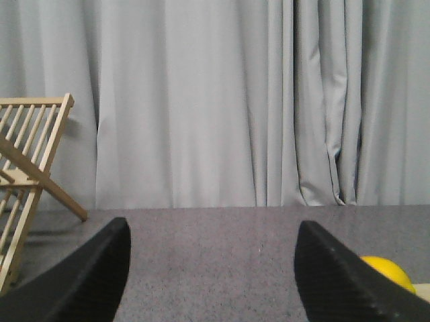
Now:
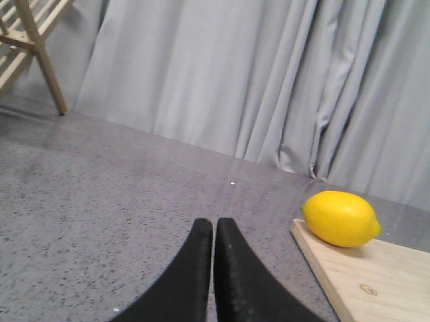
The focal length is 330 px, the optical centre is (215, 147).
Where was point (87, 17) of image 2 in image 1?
[84, 123]
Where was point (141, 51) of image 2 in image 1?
[139, 136]
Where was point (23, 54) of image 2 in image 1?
[32, 194]
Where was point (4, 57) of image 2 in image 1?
[17, 201]
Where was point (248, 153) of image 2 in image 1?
[269, 199]
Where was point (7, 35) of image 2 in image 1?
[14, 182]
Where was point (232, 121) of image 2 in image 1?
[244, 173]
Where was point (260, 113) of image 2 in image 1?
[269, 159]
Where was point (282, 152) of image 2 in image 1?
[303, 187]
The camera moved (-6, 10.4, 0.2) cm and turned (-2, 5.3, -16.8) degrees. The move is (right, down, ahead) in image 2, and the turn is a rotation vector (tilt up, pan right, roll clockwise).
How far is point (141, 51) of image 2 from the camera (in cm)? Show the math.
In image 1: (139, 136)
Lens distortion: small
Without the rotation = (139, 136) rotated by (2, -5.3, 16.8) degrees = (115, 98)
Parallax in y = 98 - 51 = 47 px
Pixels from centre = 98 - 147 = -49 px
Depth = (focal length * move down - pixels from centre * move ahead) / parallax = (330 * 10.4 - (-49) * 0.2) / 47 = (3432 - (-9.8)) / 47 = 3441.8 / 47 = 73.2 cm
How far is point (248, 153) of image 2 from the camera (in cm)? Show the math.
In image 1: (269, 199)
Lens distortion: small
Without the rotation = (269, 199) rotated by (2, -5.3, 16.8) degrees = (223, 196)
Parallax in y = 196 - 153 = 43 px
Pixels from centre = 196 - 147 = 49 px
Depth = (focal length * move down - pixels from centre * move ahead) / parallax = (330 * 10.4 - 49 * 0.2) / 43 = (3432 - 9.8) / 43 = 3422.2 / 43 = 79.6 cm
